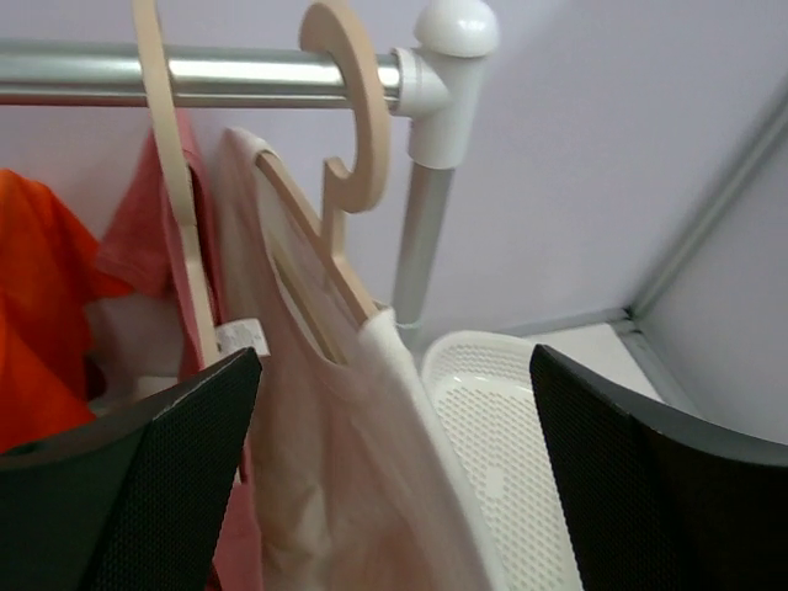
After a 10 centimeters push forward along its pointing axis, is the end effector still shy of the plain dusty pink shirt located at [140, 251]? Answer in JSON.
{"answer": true}
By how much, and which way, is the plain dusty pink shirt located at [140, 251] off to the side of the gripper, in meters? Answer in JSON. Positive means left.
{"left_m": 0.24}
